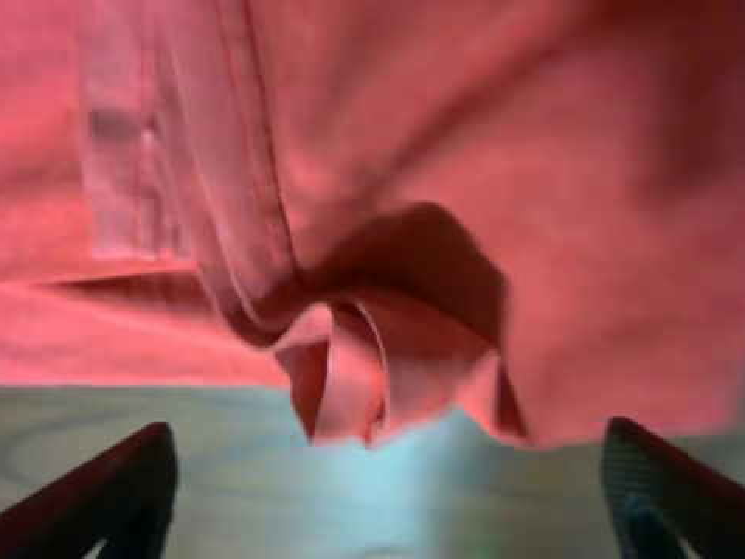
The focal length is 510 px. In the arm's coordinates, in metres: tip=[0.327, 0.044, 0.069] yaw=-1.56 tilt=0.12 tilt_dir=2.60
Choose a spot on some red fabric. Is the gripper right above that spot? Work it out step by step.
Red fabric: at (405, 207)
Going straight down, the gripper lands at: (396, 326)
Error right in the picture: about 0.001 m
Error up in the picture: about 0.021 m
Picture right, in the arm's axes = (cos(yaw), sin(yaw)) = (cos(-1.56), sin(-1.56)) = (0.011, -1.000)
Picture up, in the arm's axes = (-sin(yaw), cos(yaw)) = (1.000, 0.011)
Move = error right * picture right + error up * picture up = 0.001 * (0.011, -1.000) + 0.021 * (1.000, 0.011) = (0.021, -0.001) m
Target = tip + move = (0.327, 0.044) + (0.021, -0.001) = (0.348, 0.043) m
Length of the move = sqrt(0.021^2 + (-0.001)^2) = 0.021 m
Lined up (within 0.02 m)? 0.021 >= 0.02, so no
